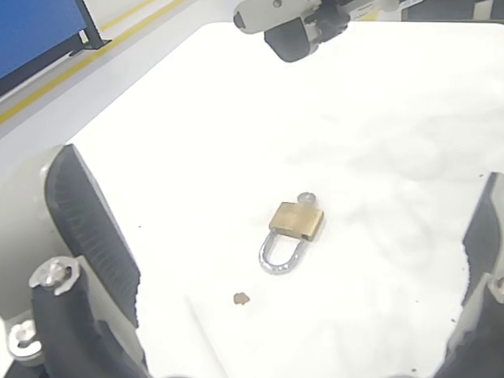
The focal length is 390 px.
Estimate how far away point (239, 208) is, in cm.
40.3
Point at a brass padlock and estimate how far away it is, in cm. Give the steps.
Location: (300, 221)
Edge pixels: (271, 221), (307, 243)
Apparent size = √((307 - 271)² + (243 - 221)²) = 42 px
Physical size ≈ 4.1 cm
Depth = focal length × physical size / apparent size = 390 × 4.1 / 42 = 38.1 cm
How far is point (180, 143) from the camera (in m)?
0.503
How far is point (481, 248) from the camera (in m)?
0.104
